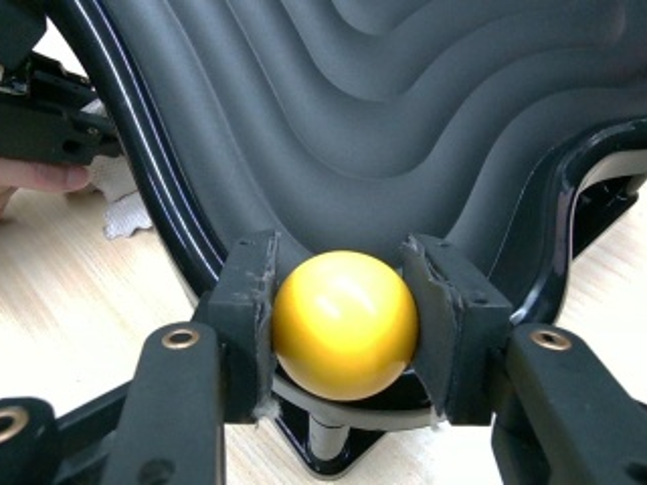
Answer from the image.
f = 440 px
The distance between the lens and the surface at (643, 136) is 16.6 cm.
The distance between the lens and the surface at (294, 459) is 20.1 cm.
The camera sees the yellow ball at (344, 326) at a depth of 8.6 cm.
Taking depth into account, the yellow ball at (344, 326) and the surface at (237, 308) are 2.3 cm apart.
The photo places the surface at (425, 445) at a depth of 20.7 cm.
